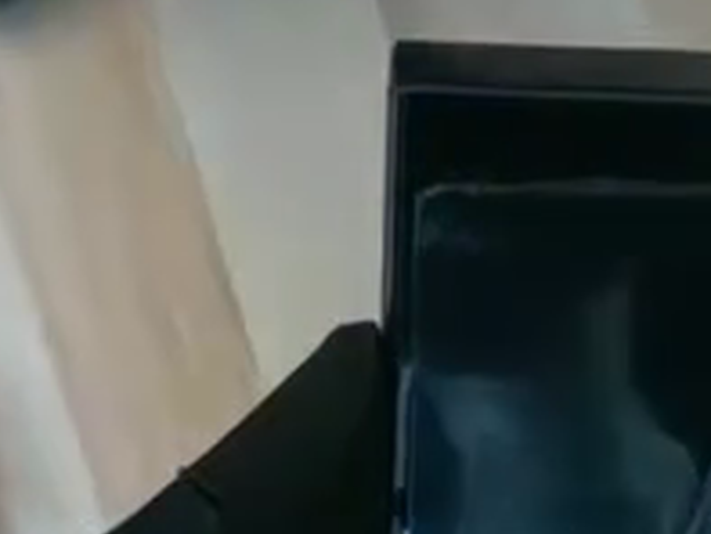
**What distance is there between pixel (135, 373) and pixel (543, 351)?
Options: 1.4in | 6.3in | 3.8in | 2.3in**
6.3in

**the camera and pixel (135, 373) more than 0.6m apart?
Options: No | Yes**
No

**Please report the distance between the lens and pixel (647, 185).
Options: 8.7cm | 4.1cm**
8.7cm

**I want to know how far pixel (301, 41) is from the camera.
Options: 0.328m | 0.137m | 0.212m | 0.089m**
0.212m

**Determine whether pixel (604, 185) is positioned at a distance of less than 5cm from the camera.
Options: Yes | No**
No

